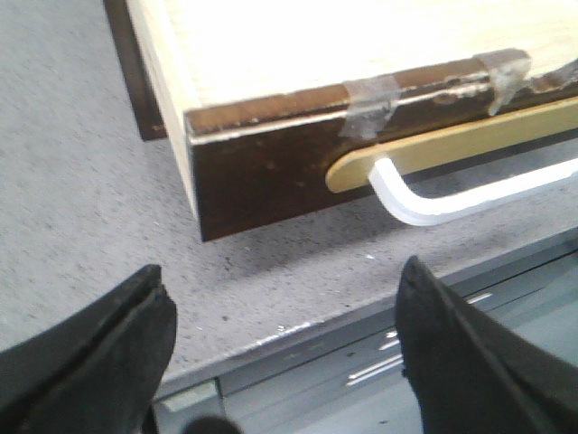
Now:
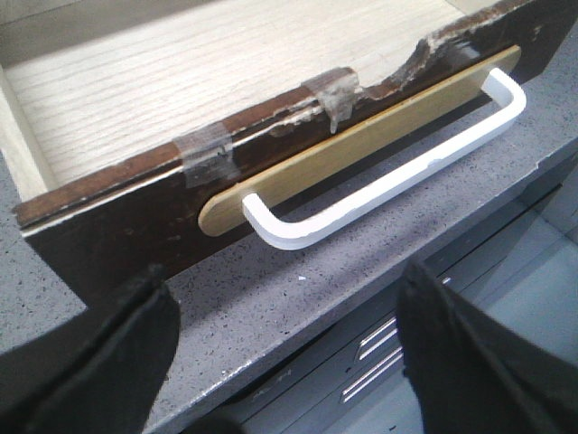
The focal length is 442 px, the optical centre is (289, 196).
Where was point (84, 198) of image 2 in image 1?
[255, 120]
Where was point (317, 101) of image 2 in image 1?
[488, 78]
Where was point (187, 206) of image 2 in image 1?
[326, 155]
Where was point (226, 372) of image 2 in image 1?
[283, 328]
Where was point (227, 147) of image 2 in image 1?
[392, 103]
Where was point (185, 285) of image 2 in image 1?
[254, 235]
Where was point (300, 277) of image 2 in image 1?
[368, 255]
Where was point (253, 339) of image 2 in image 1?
[314, 303]
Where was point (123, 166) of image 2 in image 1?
[294, 97]
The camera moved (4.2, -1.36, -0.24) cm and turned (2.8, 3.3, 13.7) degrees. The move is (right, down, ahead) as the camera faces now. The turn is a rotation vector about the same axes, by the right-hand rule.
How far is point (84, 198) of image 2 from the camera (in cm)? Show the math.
Match in image 1: (255, 120)
Lens distortion: small
With the camera's turn undone = (255, 120) rotated by (-2.8, -3.3, -13.7) degrees = (215, 155)
Shift in x = 215 - 84 = 131 px
Pixels from centre = 215 - 289 = -74 px
Depth = (focal length · move right - pixels from centre · move ahead) / shift = (442 · 4.2 - (-74) · (-0.24)) / 131 = (1856.4 - 17.76) / 131 = 1838.64 / 131 = 14.0 cm
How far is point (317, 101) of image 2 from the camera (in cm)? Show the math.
Match in image 1: (488, 78)
Lens distortion: small
With the camera's turn undone = (488, 78) rotated by (-2.8, -3.3, -13.7) degrees = (426, 64)
Shift in x = 426 - 317 = 109 px
Pixels from centre = 426 - 289 = 137 px
Depth = (focal length · move right - pixels from centre · move ahead) / shift = (442 · 4.2 - 137 · (-0.24)) / 109 = (1856.4 - (-32.88)) / 109 = 1889.28 / 109 = 17.3 cm
